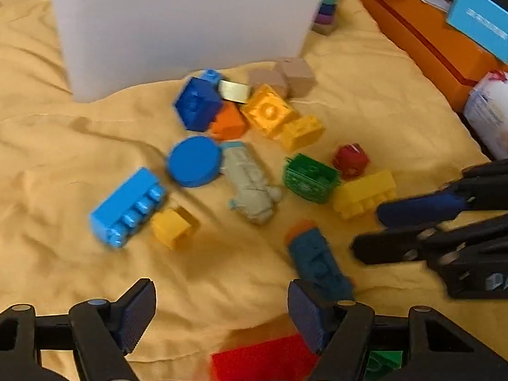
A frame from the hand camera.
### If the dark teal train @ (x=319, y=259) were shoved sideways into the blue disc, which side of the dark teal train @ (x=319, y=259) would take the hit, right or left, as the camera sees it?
Left.

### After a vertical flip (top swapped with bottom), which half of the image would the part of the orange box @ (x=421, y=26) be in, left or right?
Right.

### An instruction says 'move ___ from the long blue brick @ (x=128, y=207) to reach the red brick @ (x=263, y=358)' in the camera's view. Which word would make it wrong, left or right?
Left.

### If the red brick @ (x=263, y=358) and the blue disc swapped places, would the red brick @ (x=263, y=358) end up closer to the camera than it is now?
No.

